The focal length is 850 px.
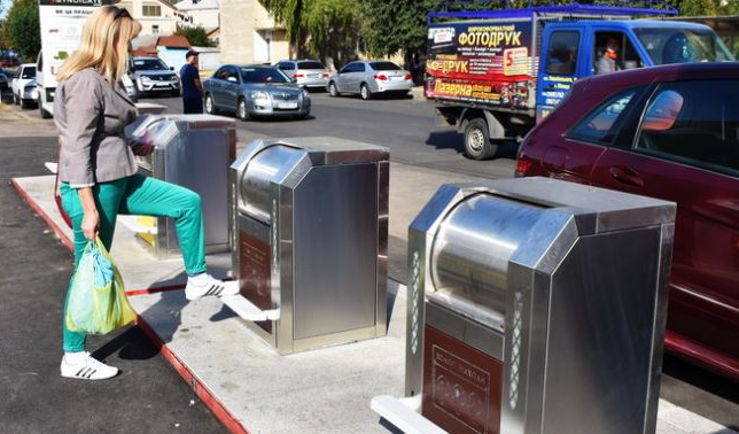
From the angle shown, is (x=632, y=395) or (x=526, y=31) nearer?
(x=632, y=395)

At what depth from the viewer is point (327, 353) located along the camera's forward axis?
486 cm

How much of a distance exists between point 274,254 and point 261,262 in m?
0.25

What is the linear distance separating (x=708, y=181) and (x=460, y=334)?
175cm

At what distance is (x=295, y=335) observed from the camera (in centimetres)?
481

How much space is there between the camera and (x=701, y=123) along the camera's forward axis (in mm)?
4435

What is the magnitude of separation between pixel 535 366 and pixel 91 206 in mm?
2481

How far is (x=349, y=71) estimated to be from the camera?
114ft

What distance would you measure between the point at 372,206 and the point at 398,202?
572cm

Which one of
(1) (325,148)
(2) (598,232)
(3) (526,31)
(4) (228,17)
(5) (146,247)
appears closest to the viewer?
(2) (598,232)

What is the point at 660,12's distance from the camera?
1483 cm

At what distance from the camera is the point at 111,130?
4384 millimetres

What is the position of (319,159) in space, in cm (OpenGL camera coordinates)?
(-27, 31, -459)

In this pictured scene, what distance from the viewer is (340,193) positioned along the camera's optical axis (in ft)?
15.5

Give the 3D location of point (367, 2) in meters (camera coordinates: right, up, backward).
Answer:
(-0.07, 9.20, -36.17)

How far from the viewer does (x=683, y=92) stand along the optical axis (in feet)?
15.1

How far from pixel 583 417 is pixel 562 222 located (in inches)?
28.4

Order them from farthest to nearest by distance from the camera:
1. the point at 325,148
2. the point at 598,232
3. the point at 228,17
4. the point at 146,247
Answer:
the point at 228,17, the point at 146,247, the point at 325,148, the point at 598,232

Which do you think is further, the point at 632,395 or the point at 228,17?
the point at 228,17

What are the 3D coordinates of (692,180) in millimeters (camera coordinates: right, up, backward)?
(1622, 182, -4225)

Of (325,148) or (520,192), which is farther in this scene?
(325,148)

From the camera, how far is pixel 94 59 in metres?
4.30

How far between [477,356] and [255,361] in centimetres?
196
